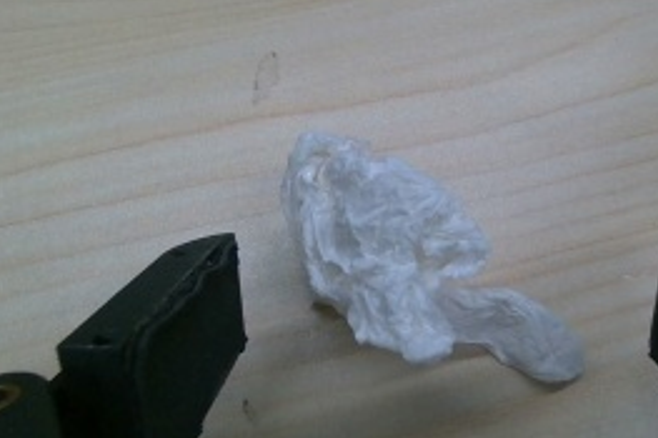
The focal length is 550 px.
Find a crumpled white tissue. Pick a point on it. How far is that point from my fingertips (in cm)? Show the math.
Where the fingertips would meet: pixel (449, 274), depth ≈ 11.4 cm
Crumpled white tissue: pixel (404, 259), depth ≈ 9.4 cm
Forward = object depth - fingertip depth = 9.4 - 11.4 = -2.0 cm
Right of the fingertips ≈ -0.9 cm
Down from the fingertips ≈ -0.4 cm
Distance = √(forward² + right² + down²) = √((-2.0)² + (-0.9)² + (-0.4)²) = 2.2 cm
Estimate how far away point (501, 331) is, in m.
0.117
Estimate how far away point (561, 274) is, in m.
0.124
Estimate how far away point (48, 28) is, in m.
0.141
